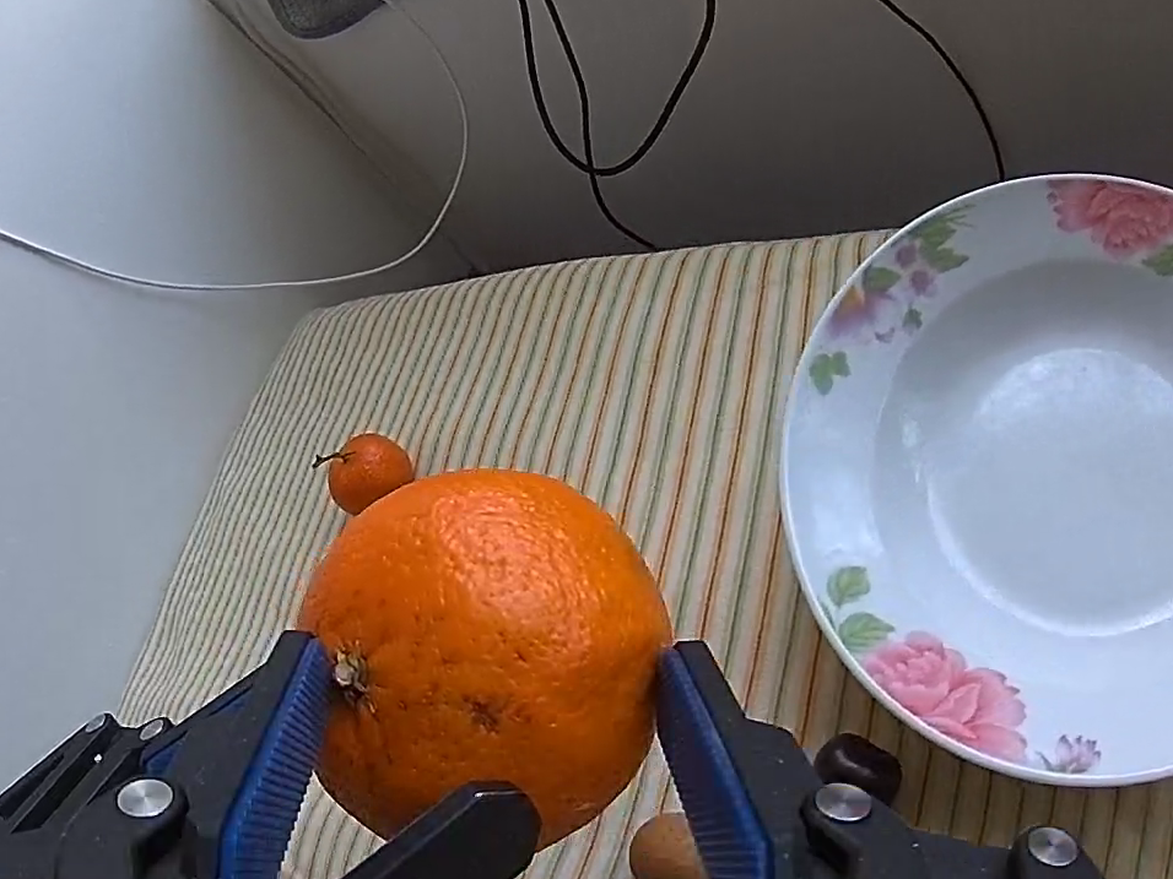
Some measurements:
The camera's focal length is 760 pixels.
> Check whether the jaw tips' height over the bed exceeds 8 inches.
no
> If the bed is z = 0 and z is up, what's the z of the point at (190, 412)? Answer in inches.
1.2 inches
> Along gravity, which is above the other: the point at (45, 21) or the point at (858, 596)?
the point at (45, 21)
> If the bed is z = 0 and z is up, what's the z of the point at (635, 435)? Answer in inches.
0.0 inches
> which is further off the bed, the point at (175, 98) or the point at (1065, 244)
the point at (175, 98)
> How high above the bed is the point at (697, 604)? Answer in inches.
0.0 inches
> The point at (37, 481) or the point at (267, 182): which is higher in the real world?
the point at (37, 481)
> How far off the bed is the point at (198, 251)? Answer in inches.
3.2 inches
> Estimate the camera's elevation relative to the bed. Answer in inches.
8.2 inches
